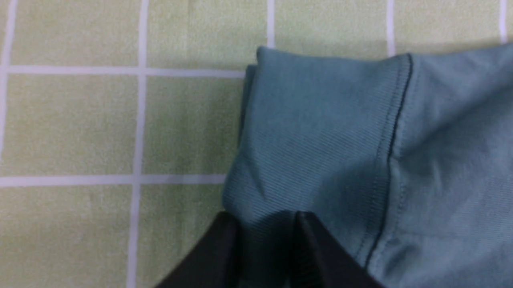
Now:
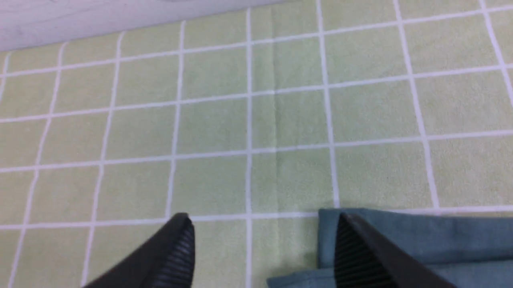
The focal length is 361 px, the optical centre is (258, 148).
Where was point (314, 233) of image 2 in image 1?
[240, 97]
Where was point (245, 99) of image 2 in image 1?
out of view
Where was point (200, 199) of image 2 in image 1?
[66, 40]
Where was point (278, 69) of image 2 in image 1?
out of view
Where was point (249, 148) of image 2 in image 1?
out of view
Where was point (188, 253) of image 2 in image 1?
on the gripper
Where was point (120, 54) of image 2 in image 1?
out of view
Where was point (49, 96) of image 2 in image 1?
out of view
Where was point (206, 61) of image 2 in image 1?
out of view
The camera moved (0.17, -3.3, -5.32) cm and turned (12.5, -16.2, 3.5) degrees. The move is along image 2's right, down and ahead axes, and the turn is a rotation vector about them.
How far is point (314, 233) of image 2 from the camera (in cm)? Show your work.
Same point in image 1: (240, 97)
Lens distortion: small
Without the rotation = (240, 97) rotated by (-12.5, 16.2, -3.5) degrees = (343, 174)
Shift in y = 174 − 233 = -59 px
Pixels from centre = 174 − 148 = 26 px
Depth = (focal length × move down − pixels from centre × move ahead) / shift = (361 × (-3.3) − 26 × (-5.32)) / (-59) = (-1191.3 − (-138.32)) / (-59) = -1052.98 / (-59) = 17.8 cm
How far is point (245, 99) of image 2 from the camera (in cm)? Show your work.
Same point in image 1: out of view, so can't triangulate
Depth ≈ 21.8 cm
